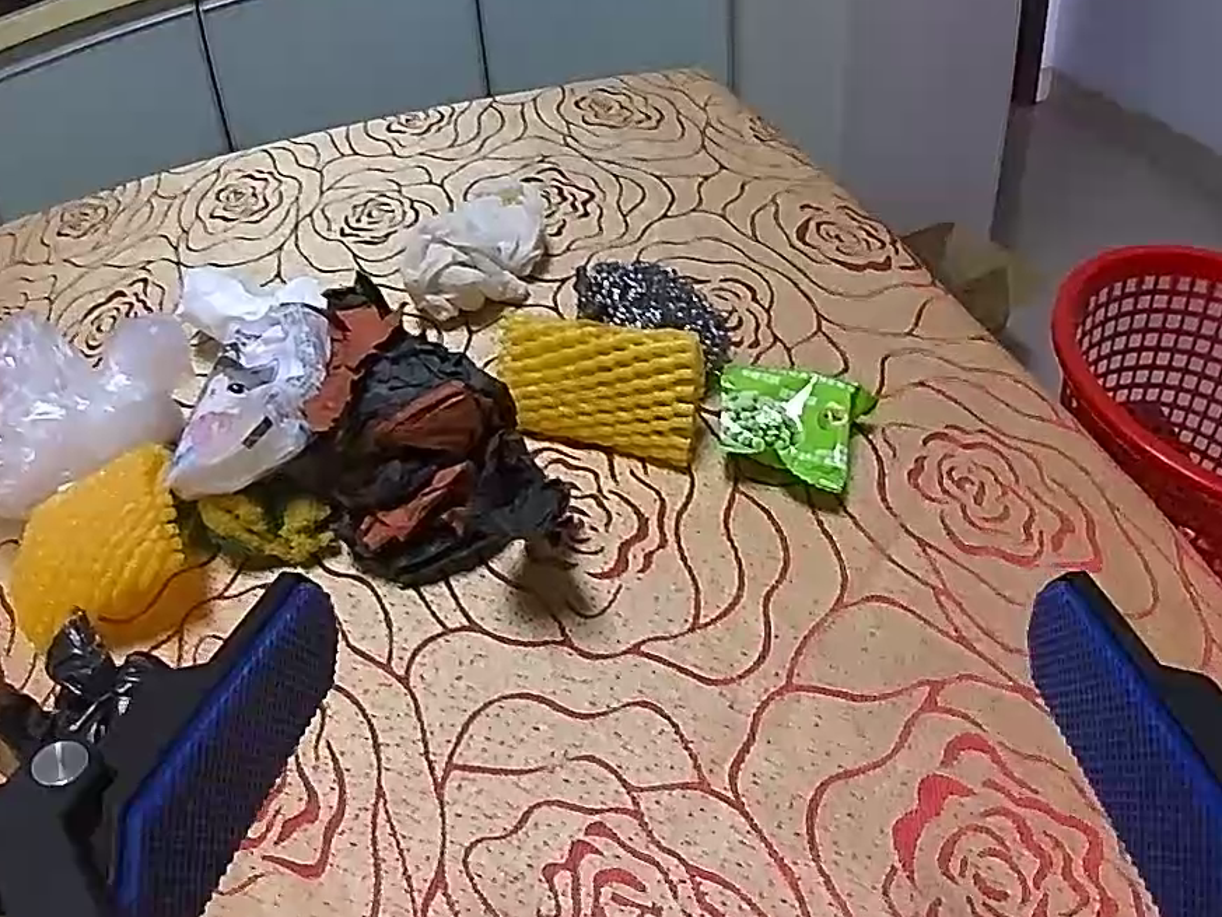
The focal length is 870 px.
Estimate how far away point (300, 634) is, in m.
0.097
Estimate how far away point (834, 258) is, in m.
0.423
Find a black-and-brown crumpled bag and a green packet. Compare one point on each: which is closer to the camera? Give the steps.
Black-and-brown crumpled bag: at (434, 459), depth ≈ 26.6 cm
Green packet: at (791, 408), depth ≈ 30.6 cm
Compare the depths: 26.6 < 30.6
Closer to the camera: black-and-brown crumpled bag
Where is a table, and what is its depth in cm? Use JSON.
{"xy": [623, 902], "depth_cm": 18.6}
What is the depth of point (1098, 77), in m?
2.232
